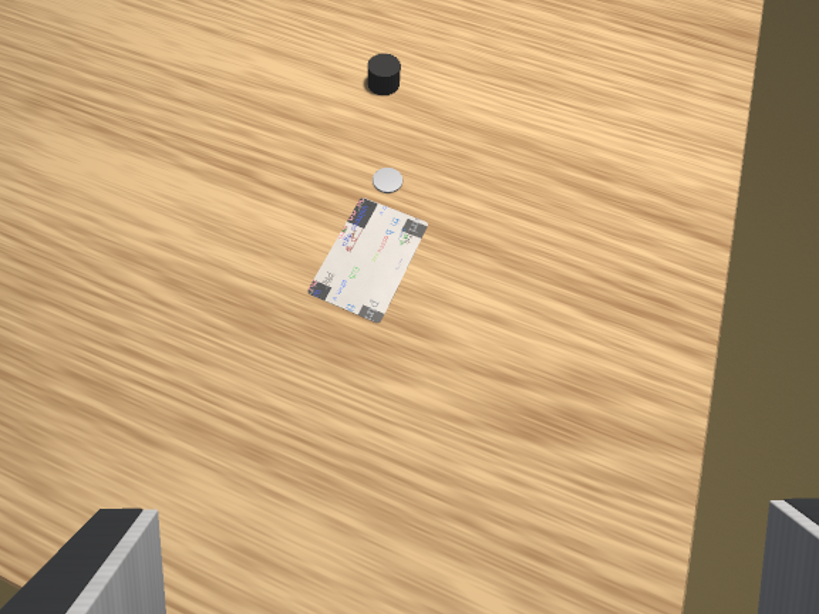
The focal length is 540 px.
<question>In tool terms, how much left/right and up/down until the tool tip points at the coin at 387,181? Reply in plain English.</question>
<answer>Just 0.5 cm left and 7.3 cm up.</answer>
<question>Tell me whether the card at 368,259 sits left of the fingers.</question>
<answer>Yes.</answer>
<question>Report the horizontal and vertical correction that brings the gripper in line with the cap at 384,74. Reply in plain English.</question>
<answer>That's 0.7 cm left and 15.7 cm up.</answer>
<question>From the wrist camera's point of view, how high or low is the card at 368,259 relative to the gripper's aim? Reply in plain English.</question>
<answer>Approximately 1.9 cm up.</answer>
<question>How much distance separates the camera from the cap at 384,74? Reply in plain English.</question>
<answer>42.4 cm or so.</answer>
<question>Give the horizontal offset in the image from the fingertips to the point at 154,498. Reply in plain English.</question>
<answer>From here, 13.9 cm left.</answer>
